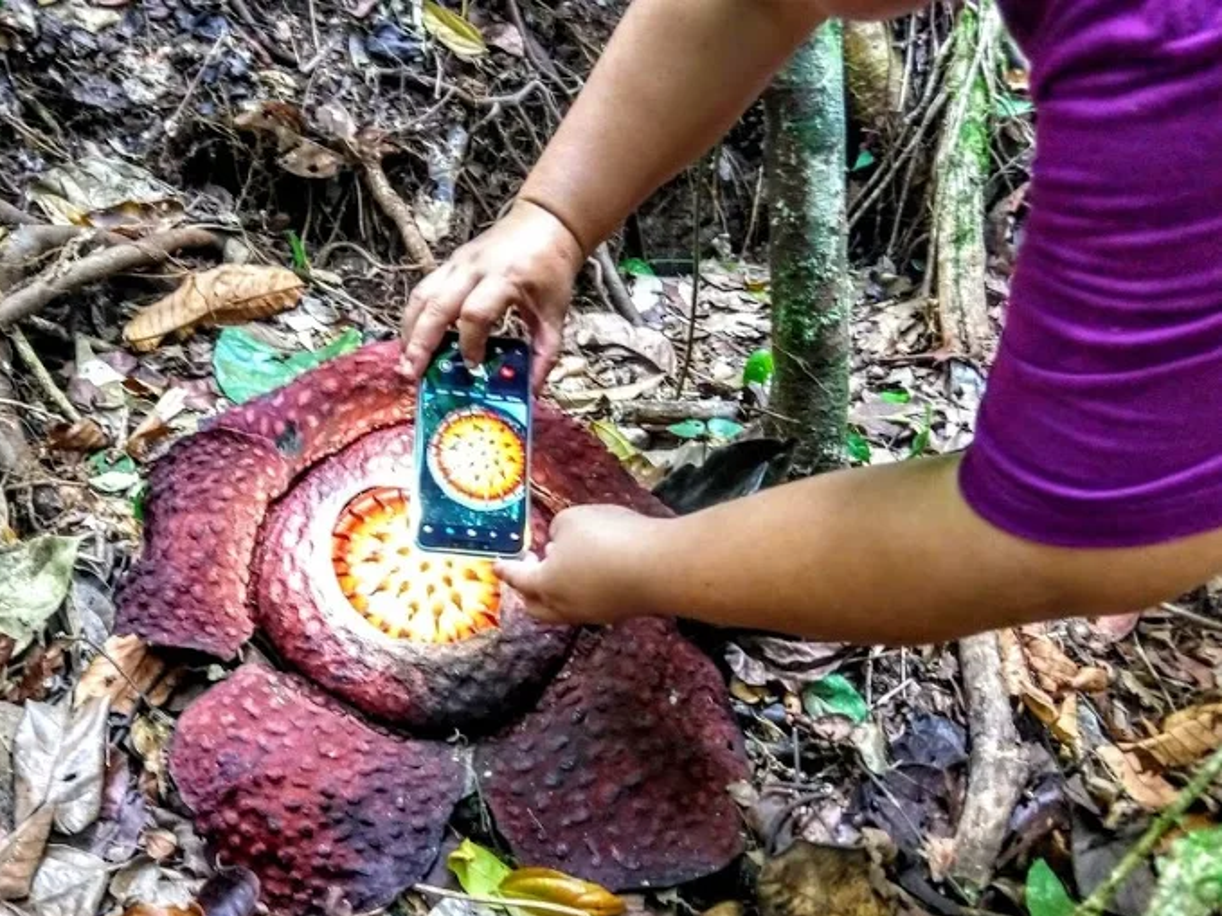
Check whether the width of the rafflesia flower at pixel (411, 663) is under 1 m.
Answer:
Yes.
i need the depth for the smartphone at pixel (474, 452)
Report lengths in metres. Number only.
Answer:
1.37
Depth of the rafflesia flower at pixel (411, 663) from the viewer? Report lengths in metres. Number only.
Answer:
1.42
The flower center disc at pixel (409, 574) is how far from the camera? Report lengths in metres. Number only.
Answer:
1.48
